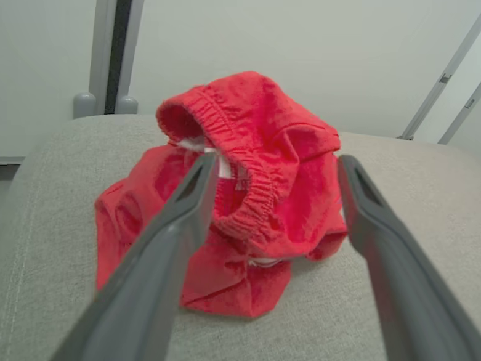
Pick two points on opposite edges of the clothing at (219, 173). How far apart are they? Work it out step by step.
Real size ≈ 14.8 cm
Edges: (218, 79), (222, 314)
Size in the image = √((222 − 218)² + (314 − 79)²) = 235 px
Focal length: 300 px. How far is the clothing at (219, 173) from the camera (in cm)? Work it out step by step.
Distance from the camera = focal length × real size / size in the image = 300 × 14.8 / 235 = 18.9 cm
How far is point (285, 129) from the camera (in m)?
0.177
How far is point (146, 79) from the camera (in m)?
0.635
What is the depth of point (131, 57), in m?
0.593
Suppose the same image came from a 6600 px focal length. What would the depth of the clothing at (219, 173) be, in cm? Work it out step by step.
Distance from the camera = focal length × real size / size in the image = 6600 × 14.8 / 235 = 415.7 cm
